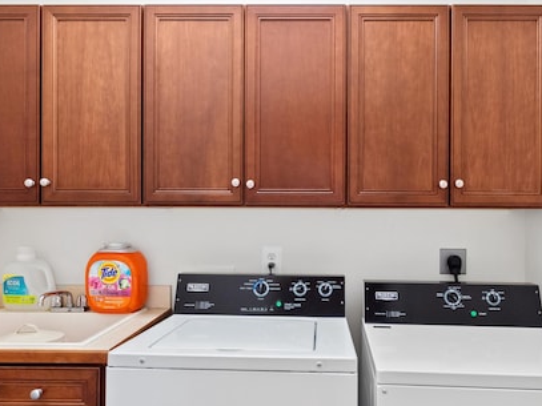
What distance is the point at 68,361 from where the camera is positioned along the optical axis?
142 centimetres

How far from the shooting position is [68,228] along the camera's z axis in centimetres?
213

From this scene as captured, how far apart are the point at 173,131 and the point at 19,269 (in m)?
0.98

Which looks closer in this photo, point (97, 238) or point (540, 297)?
point (540, 297)

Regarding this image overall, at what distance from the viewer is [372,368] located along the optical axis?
135cm

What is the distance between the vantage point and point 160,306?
81.6 inches

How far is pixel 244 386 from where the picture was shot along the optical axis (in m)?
1.30

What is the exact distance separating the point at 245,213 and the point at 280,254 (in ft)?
0.80

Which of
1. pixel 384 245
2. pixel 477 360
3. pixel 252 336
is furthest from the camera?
pixel 384 245

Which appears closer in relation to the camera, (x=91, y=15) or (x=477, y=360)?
(x=477, y=360)

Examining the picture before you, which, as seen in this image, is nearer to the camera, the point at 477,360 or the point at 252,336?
the point at 477,360

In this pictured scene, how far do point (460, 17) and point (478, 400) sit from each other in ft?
4.37

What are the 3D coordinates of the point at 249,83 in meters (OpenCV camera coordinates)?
(-0.08, -0.46, 1.75)

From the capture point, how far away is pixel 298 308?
1.87 metres

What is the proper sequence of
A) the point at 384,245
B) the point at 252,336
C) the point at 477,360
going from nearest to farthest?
the point at 477,360, the point at 252,336, the point at 384,245

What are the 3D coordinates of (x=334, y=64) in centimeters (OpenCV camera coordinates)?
(25, -53, 172)

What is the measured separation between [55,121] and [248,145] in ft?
2.46

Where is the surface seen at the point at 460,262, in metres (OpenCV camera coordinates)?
(0.83, 0.26, 1.92)

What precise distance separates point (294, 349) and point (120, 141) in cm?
103

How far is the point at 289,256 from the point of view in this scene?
6.65 feet

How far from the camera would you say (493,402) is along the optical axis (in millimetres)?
1151

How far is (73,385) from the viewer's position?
4.67 ft

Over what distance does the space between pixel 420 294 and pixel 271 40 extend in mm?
1161
